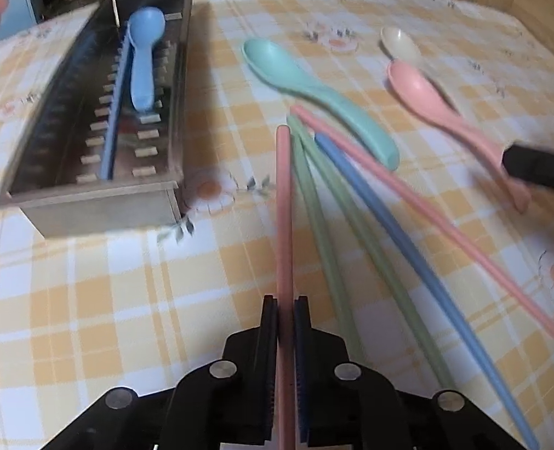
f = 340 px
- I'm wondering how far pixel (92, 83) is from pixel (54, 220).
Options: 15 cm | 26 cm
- 15 cm
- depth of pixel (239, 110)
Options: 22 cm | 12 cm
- 22 cm
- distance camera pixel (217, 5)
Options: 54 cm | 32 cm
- 32 cm
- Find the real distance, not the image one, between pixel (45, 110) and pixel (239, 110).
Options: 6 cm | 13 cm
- 13 cm
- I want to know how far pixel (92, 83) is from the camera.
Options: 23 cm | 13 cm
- 23 cm
